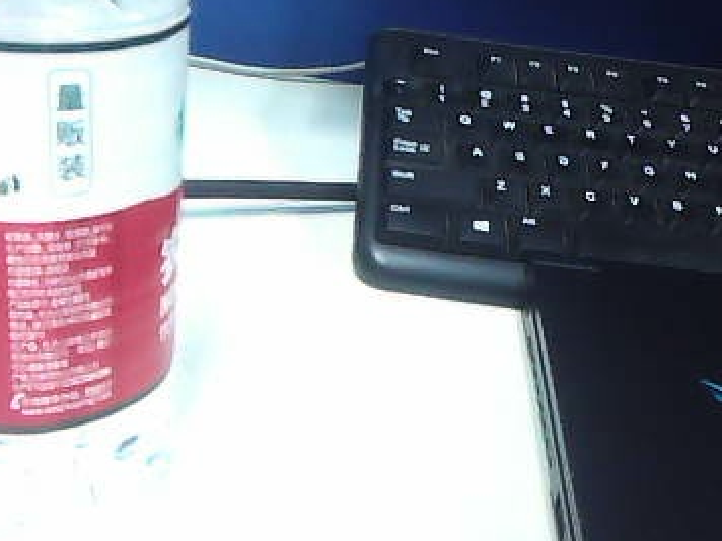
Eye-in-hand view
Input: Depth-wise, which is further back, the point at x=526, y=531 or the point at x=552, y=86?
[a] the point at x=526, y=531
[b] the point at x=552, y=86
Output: b
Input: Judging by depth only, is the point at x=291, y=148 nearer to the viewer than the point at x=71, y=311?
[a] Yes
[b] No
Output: b
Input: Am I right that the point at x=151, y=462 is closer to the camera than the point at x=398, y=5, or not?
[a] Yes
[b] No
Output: a
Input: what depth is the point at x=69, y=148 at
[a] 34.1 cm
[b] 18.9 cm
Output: b
